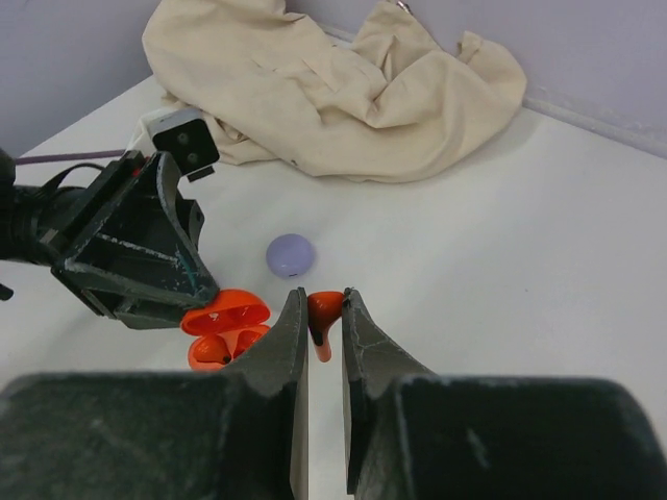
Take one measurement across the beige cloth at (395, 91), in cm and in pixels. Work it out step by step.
Actual size: about 45.7 cm
Edge pixels: (166, 89), (524, 93)
Size in the image = sqrt((524 - 166)^2 + (93 - 89)^2) = 358 px
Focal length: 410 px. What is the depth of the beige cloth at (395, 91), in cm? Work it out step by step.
Depth = focal length * actual size / size in the image = 410 * 45.7 / 358 = 52.3 cm
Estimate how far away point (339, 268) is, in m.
0.419
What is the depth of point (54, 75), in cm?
61.1
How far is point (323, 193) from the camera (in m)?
0.479
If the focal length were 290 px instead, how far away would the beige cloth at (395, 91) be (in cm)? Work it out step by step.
Depth = focal length * actual size / size in the image = 290 * 45.7 / 358 = 37.0 cm
